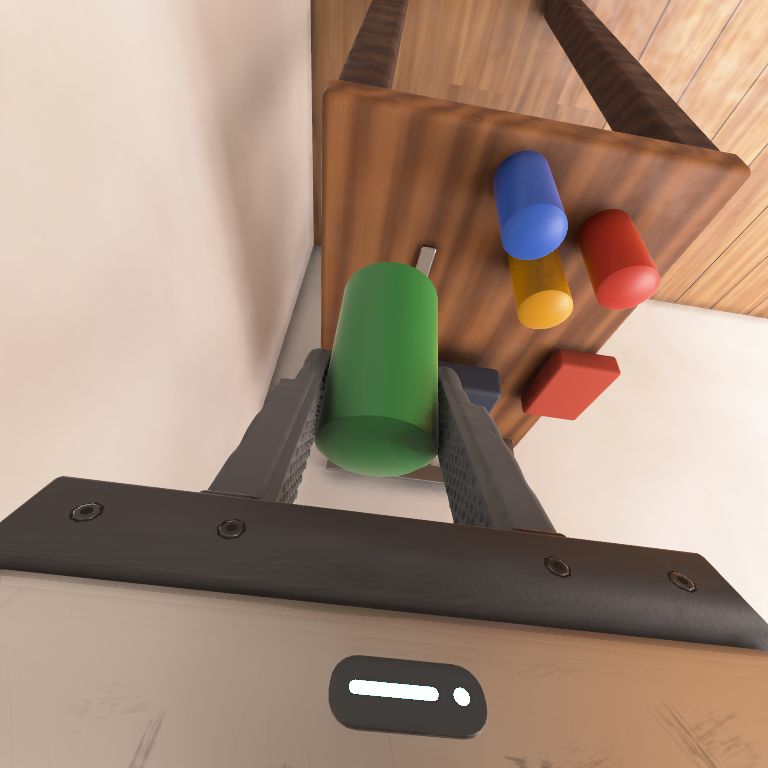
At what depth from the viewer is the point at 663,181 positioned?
375 mm

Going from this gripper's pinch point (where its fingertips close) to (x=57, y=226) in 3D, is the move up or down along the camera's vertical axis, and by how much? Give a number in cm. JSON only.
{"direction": "up", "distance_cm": 11.0}

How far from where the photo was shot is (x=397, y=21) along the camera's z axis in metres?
0.518

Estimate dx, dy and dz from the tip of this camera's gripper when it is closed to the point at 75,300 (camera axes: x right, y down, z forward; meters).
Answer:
(-0.240, -0.063, 0.103)

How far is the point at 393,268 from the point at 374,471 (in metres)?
0.099

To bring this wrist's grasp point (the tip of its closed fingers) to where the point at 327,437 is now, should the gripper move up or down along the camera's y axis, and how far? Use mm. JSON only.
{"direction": "down", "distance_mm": 24}

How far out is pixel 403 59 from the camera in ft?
3.090

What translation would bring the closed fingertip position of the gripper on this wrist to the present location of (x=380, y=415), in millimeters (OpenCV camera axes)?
(1, 14, -62)

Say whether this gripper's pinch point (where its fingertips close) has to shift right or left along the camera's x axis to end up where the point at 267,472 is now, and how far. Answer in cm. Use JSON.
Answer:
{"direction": "left", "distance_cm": 2.8}

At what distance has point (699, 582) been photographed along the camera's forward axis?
0.244 ft

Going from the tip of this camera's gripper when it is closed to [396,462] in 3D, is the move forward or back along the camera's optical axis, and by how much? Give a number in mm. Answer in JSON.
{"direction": "back", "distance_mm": 40}

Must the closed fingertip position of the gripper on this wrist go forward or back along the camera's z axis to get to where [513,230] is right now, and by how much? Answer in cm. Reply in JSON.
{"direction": "forward", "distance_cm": 11.7}

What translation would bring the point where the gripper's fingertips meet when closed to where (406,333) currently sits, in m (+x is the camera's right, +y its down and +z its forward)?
(0.012, -0.020, -0.034)

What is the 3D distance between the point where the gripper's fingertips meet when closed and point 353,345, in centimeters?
4.1

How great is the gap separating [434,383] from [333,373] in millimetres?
44

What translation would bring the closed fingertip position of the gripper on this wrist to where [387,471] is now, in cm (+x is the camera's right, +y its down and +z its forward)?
(0.3, 4.1, -3.2)

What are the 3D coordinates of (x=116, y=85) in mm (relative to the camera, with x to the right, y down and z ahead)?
(-217, -242, 322)

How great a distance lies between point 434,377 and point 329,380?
0.046 meters

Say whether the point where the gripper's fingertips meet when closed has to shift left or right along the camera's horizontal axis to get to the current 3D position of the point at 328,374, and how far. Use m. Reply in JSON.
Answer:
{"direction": "left", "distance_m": 0.023}

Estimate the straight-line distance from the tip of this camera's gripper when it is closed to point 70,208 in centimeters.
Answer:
27.6
